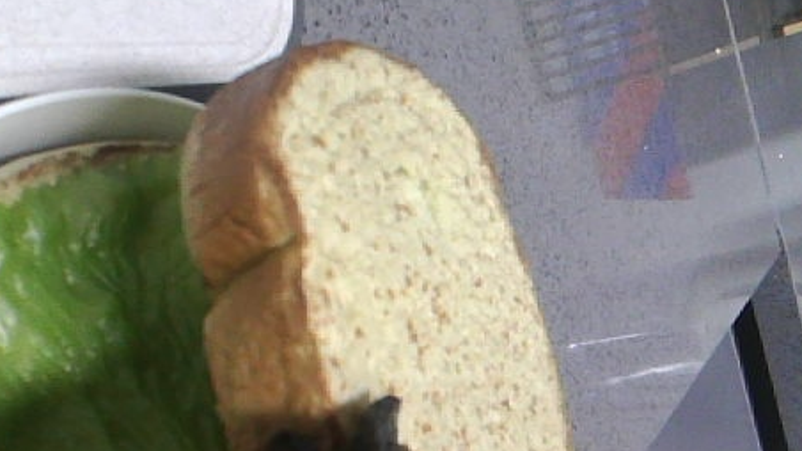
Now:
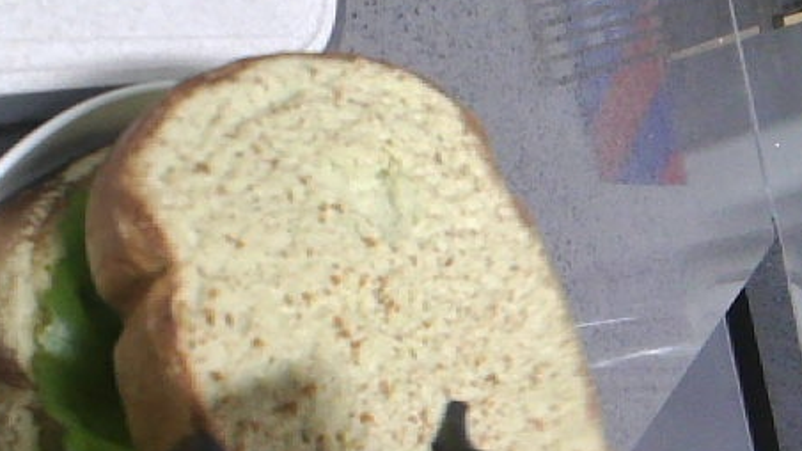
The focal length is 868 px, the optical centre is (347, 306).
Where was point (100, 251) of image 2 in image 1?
moved
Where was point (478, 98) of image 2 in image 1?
hidden
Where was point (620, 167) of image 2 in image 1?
[612, 180]
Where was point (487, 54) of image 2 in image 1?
[464, 64]
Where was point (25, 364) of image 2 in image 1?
out of view
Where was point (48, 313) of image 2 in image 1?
out of view
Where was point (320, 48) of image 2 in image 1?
[275, 57]
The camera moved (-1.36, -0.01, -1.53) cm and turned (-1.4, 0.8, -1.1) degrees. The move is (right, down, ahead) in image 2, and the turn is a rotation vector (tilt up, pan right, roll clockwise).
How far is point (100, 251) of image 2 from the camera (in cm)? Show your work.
In image 1: it moved, so can't triangulate
Depth by eye ≈ 13.7 cm
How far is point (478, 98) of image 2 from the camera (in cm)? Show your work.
In image 1: hidden, so can't triangulate
Depth by eye ≈ 34.8 cm
